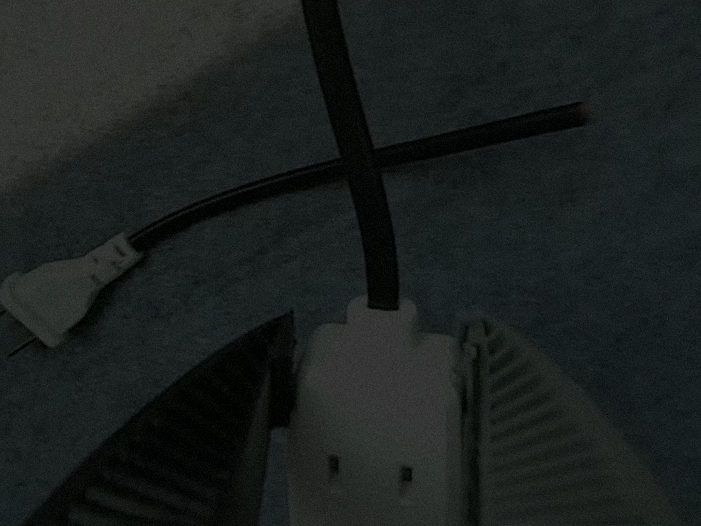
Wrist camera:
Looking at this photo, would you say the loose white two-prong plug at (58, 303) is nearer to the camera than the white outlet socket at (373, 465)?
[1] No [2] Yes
[1] No
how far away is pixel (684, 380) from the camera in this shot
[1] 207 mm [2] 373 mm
[1] 207 mm
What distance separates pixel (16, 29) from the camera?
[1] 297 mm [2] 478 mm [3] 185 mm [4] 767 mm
[3] 185 mm
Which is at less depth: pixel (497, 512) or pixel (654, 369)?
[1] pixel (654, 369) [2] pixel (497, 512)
[2] pixel (497, 512)
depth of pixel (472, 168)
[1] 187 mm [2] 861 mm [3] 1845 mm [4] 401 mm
[1] 187 mm
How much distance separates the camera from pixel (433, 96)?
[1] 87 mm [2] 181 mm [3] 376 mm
[2] 181 mm
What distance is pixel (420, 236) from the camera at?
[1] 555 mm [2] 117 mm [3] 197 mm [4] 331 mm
[3] 197 mm
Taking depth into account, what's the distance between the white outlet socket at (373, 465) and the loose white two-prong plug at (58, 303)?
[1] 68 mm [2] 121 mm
[2] 121 mm
